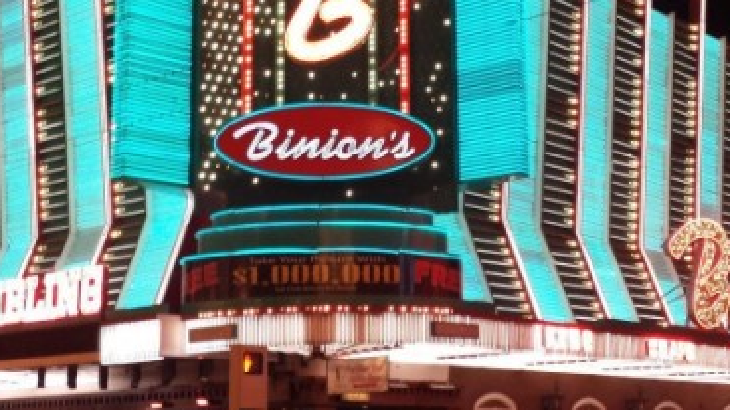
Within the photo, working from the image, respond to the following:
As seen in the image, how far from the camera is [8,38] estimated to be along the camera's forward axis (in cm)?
3859

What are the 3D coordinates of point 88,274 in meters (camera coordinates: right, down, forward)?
(-6.60, 1.64, 32.84)

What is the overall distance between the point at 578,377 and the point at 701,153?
843cm

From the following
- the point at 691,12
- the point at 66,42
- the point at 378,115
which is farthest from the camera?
the point at 691,12

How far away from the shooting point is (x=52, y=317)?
33.4 metres

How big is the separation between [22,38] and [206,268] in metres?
11.3

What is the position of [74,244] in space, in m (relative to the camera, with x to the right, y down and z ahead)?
(-7.48, 1.01, 35.39)

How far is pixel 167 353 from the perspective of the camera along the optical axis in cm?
3112

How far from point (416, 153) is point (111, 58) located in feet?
29.5

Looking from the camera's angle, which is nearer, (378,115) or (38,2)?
(378,115)

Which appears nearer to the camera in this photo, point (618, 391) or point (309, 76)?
point (309, 76)

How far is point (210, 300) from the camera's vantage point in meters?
30.2

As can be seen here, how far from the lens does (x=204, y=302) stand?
30286mm

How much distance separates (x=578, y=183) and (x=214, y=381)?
11402 mm

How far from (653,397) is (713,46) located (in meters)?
11.4

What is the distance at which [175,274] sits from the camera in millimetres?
31980

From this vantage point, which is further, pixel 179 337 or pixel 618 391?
pixel 618 391

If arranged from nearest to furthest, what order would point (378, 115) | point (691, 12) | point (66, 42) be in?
1. point (378, 115)
2. point (66, 42)
3. point (691, 12)

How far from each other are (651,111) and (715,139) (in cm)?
398

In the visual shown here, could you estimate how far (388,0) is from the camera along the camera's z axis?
33.8 m

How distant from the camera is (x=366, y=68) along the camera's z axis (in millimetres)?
33485

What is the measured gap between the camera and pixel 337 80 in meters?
33.5

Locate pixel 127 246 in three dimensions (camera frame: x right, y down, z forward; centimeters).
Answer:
(-583, 101, 3377)
